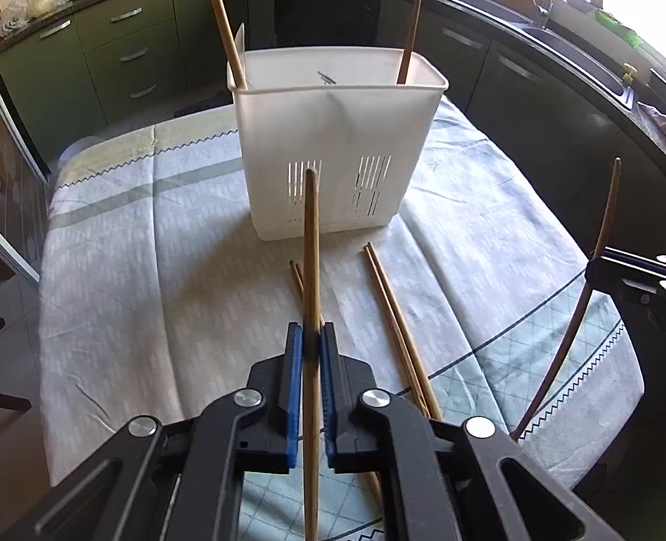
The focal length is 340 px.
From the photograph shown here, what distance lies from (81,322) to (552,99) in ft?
3.250

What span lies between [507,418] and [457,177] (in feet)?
0.907

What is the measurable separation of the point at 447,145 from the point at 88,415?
0.501 meters

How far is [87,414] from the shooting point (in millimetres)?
200

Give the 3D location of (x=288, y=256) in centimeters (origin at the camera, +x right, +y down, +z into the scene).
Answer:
(-4.0, -1.3, 29.7)

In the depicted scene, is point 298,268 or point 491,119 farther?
point 491,119

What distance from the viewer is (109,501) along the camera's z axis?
0.138 ft

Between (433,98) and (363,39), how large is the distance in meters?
1.046

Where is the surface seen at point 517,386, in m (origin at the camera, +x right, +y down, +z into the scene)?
(0.165, 0.105, 0.254)

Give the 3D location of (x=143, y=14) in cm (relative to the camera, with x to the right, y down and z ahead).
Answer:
(-83.0, -114.3, 99.0)

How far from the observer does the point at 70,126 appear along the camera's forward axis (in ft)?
3.755

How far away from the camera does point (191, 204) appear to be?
318mm

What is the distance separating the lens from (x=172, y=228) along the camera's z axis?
30.0 centimetres

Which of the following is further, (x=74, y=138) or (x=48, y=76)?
(x=74, y=138)

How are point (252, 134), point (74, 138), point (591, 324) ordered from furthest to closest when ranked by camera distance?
point (74, 138)
point (591, 324)
point (252, 134)

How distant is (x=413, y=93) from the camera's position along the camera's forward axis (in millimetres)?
189

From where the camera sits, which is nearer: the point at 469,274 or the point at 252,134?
the point at 252,134

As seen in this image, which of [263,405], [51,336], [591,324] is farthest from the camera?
[591,324]

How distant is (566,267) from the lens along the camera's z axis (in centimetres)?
32.9

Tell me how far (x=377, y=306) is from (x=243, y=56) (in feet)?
0.730

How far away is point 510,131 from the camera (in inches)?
30.94

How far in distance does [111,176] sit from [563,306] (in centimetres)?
54.2

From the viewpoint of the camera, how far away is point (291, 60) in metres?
0.206
